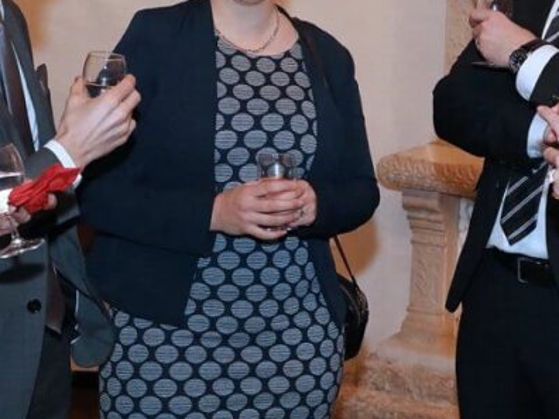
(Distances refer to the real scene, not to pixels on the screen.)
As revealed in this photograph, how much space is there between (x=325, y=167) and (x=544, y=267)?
546mm

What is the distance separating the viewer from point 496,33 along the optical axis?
2307mm

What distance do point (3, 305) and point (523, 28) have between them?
118 cm

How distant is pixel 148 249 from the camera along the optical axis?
247cm

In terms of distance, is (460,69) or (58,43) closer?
(460,69)

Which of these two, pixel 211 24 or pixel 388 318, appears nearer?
pixel 211 24

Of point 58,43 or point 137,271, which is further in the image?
point 58,43

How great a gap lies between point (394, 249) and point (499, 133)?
2537 millimetres

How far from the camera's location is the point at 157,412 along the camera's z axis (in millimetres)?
2456

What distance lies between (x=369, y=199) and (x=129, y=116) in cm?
66

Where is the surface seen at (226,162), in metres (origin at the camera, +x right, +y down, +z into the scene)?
(-0.11, -0.10, 2.49)

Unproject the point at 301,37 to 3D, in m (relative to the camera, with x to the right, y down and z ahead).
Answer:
(0.05, -0.40, 2.62)

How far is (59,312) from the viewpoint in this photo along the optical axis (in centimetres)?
229

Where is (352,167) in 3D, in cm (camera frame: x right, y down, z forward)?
(17, -10, 263)

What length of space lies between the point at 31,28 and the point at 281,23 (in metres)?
2.63

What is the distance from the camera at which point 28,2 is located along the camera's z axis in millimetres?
4984

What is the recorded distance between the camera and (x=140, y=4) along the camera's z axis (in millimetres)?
4921

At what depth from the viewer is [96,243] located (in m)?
2.58

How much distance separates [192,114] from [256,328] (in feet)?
1.58

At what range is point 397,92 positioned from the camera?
474cm

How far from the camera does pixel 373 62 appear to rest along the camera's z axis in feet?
15.6
